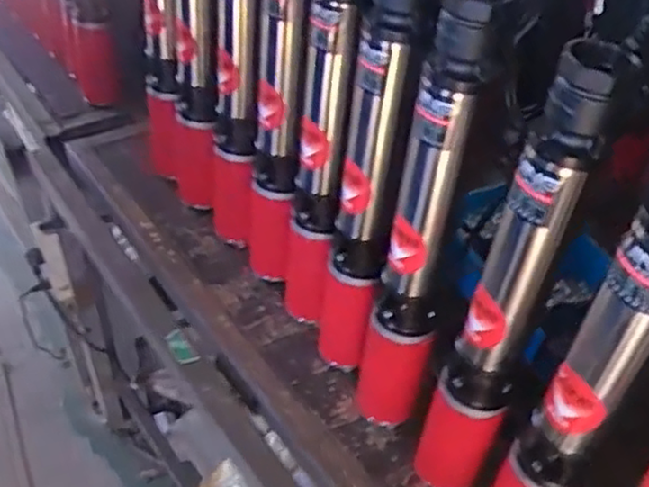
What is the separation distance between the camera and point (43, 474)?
1.679m

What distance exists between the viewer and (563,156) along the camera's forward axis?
0.490 m

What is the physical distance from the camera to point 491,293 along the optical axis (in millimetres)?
606

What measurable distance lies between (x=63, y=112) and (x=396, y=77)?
0.990 meters

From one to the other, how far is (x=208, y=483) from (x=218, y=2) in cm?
102.2

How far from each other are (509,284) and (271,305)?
48.4 centimetres

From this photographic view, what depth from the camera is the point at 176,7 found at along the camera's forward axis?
3.191ft

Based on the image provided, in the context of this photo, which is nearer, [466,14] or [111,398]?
[466,14]

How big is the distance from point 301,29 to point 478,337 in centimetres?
38.3

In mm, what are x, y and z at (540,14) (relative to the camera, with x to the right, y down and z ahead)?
(228, -240, 711)

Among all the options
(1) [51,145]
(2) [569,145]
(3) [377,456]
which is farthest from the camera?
(1) [51,145]

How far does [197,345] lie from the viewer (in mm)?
929

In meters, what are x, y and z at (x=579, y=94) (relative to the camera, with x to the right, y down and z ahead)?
(0.175, -0.102, 0.460)

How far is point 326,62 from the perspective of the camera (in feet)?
2.379

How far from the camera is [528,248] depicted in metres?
0.546

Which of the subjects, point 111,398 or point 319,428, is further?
point 111,398

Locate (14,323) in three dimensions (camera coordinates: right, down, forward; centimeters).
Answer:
(-85.6, 22.4, 193.0)

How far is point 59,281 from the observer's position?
1.380 meters

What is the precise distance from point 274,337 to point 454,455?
1.009ft

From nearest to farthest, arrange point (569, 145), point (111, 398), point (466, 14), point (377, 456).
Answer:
point (569, 145) < point (466, 14) < point (377, 456) < point (111, 398)

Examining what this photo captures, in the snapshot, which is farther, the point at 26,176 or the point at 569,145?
the point at 26,176

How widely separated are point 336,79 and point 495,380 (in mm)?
357

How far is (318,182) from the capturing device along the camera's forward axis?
2.701 feet
